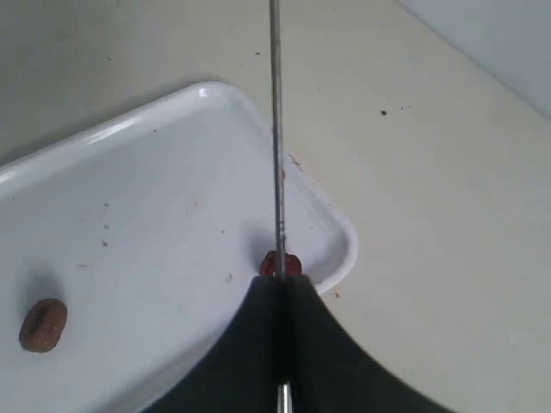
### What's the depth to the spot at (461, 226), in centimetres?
around 30.1 cm

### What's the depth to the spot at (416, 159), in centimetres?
around 32.9 cm

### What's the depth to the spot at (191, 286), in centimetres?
around 26.9 cm

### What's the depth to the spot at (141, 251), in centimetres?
around 27.9 cm

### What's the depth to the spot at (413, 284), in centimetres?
around 27.8 cm

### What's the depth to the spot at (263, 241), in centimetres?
around 28.7 cm

